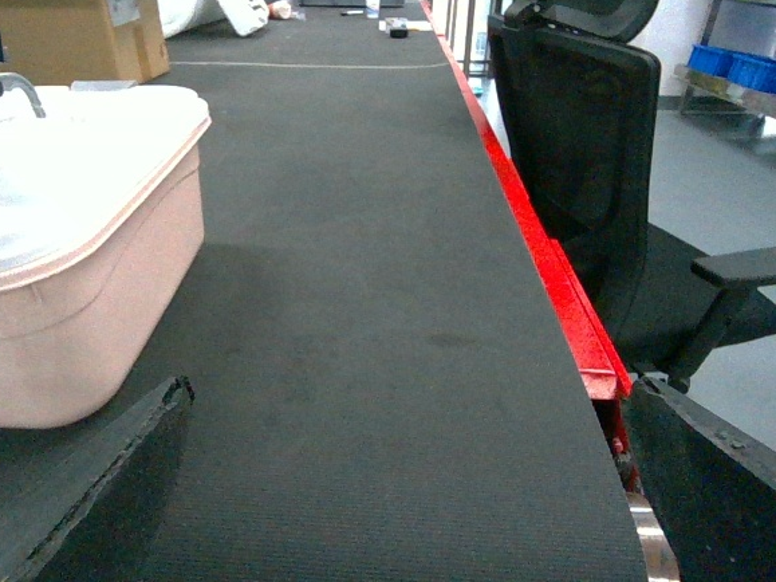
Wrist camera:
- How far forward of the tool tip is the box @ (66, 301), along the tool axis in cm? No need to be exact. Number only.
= 18
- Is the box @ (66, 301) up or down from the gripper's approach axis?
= down
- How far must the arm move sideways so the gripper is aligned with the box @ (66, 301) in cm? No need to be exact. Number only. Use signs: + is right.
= -18
